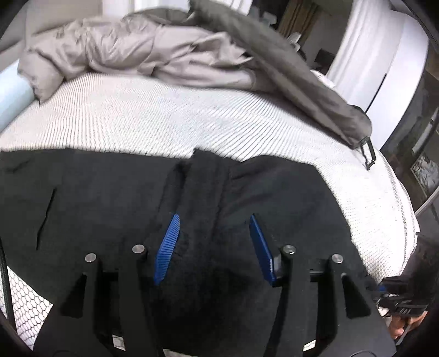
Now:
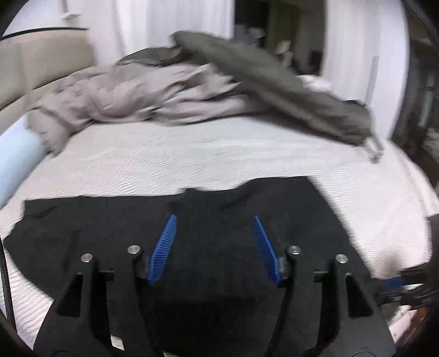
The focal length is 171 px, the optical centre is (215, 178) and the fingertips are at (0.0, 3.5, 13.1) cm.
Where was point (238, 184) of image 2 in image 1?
[242, 157]
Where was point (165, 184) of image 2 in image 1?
[166, 144]
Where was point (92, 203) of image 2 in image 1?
[80, 158]
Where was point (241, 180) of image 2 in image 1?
[245, 153]
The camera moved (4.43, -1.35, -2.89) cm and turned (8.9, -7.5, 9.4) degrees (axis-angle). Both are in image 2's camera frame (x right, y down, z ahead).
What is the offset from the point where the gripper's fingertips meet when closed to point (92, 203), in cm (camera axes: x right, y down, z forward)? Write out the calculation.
Match in image 1: (80, 158)
Lens distortion: too large to triangulate
Depth ≈ 24.9 cm
Right of the camera ≈ -22.3 cm
Down from the camera ≈ 4.6 cm
From the fingertips = (right, down, depth) − fingertips = (-22.3, 4.6, 24.9) − (0.0, 3.5, 13.1) = (-22.3, 1.1, 11.8) cm
Between the fingers? no
